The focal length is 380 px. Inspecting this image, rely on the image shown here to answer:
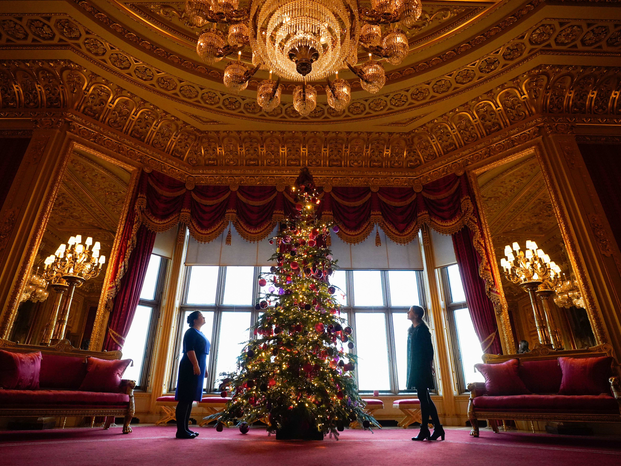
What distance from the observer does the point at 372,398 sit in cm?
589

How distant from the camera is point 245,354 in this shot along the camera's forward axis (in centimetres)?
373

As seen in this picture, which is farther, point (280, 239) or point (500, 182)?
point (500, 182)

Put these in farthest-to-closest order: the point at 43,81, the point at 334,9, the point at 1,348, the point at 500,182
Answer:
the point at 500,182, the point at 43,81, the point at 1,348, the point at 334,9

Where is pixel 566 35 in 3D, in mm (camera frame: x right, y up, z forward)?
(3199, 2463, 4782)

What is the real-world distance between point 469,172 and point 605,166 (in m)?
1.68

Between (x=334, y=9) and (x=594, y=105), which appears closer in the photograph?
(x=334, y=9)

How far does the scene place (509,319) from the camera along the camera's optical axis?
16.9ft

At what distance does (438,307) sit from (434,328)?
35 centimetres

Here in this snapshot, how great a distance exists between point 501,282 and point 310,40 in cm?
427

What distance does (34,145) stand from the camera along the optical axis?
16.6 ft

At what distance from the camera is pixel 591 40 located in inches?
190

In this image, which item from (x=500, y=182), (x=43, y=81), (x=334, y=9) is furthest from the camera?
(x=500, y=182)

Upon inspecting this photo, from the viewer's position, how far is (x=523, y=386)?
412 centimetres

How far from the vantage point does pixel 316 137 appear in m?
6.37

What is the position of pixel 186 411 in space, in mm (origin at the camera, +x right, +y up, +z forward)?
(-1162, -1672, 3569)

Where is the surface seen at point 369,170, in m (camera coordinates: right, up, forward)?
(1.01, 1.06, 6.52)

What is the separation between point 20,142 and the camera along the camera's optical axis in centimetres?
515

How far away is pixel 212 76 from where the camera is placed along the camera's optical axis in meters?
5.51

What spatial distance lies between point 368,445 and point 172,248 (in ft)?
15.9

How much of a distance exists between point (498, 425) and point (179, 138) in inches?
245

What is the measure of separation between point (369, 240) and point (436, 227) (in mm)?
1305
